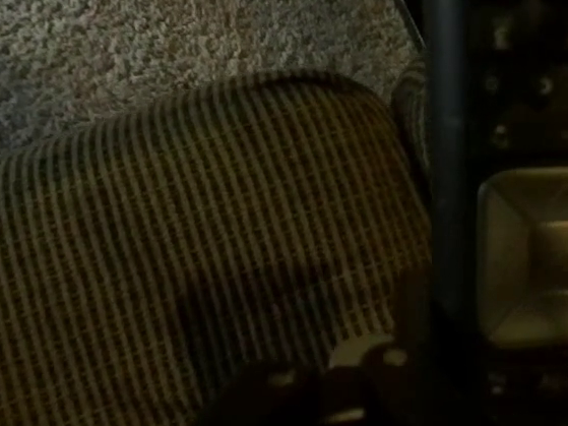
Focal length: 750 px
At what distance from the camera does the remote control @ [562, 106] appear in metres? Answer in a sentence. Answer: Relative to the camera, the remote control @ [562, 106] sits at a depth of 0.13 meters.
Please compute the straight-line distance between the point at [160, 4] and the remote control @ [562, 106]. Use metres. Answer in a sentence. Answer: The straight-line distance between the point at [160, 4] and the remote control @ [562, 106] is 0.76 meters.
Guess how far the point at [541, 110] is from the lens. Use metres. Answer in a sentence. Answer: The distance between the lens and the point at [541, 110] is 0.13 meters.
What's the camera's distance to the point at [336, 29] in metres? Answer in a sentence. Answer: The z-distance from the camera to the point at [336, 29] is 0.80 meters.
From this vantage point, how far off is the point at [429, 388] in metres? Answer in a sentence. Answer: The point at [429, 388] has a depth from the camera of 0.11 meters.
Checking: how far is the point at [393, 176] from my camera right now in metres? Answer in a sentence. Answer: The picture puts the point at [393, 176] at a depth of 0.30 meters.
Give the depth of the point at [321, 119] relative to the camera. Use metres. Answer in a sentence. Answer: The point at [321, 119] lies at roughly 0.31 meters from the camera.
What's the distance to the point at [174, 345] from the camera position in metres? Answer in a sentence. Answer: In camera coordinates, the point at [174, 345] has a depth of 0.29 meters.
